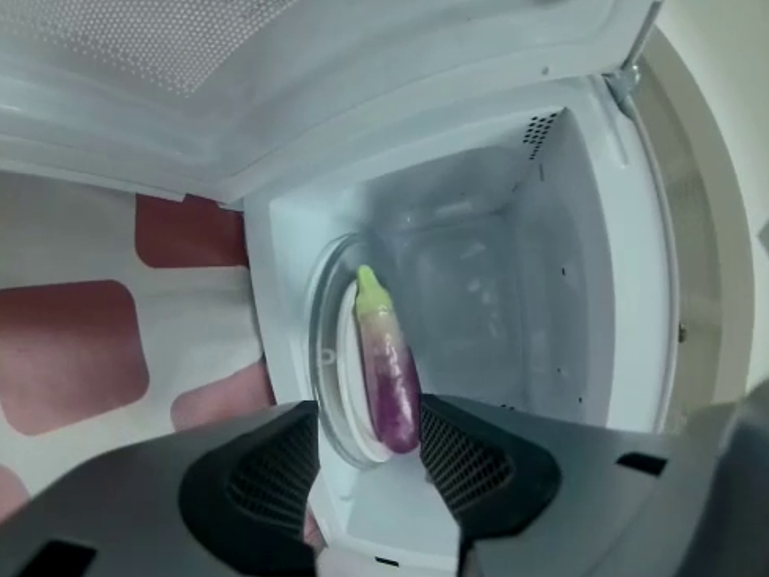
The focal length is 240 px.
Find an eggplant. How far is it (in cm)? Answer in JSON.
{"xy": [393, 390], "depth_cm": 18.7}
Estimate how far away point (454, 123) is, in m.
0.09
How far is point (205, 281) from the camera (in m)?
0.15
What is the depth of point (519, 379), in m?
0.32
